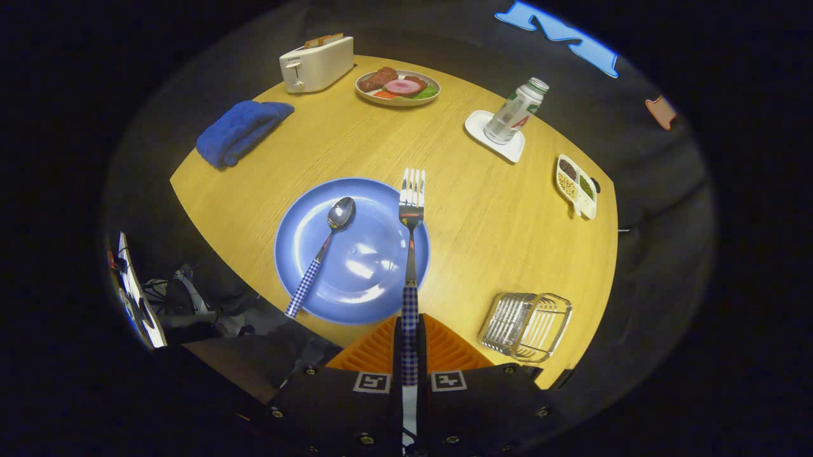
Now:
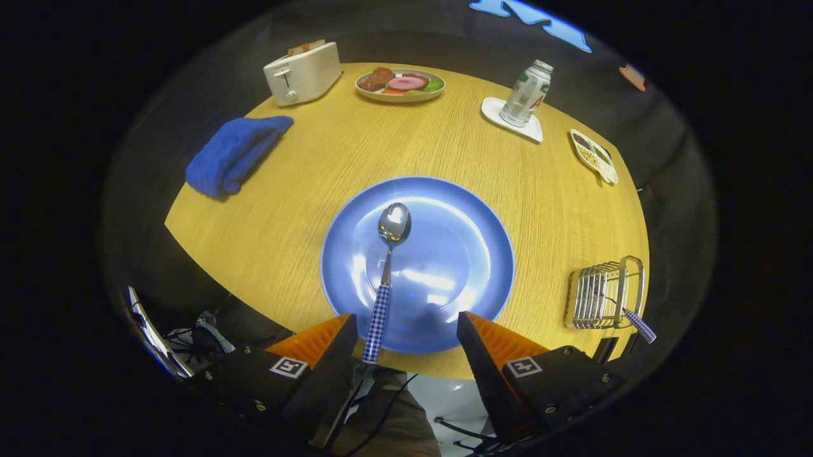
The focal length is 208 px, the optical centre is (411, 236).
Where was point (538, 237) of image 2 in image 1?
[470, 250]
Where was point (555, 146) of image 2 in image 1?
[532, 169]
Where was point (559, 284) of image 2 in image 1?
[480, 300]
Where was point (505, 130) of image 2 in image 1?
[481, 145]
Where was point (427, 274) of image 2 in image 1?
[354, 261]
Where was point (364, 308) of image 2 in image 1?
[298, 275]
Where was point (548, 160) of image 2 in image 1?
[516, 182]
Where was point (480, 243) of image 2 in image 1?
[407, 245]
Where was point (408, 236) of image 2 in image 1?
[350, 226]
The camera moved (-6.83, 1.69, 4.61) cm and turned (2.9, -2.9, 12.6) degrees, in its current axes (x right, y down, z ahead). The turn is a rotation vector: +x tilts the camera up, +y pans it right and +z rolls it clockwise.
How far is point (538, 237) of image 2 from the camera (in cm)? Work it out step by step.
Match in image 1: (470, 250)
Lens distortion: too large to triangulate
Depth by eye ≈ 25.3 cm
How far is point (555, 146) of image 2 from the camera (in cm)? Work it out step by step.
Match in image 1: (532, 169)
Lens distortion: too large to triangulate
Depth by eye ≈ 33.0 cm
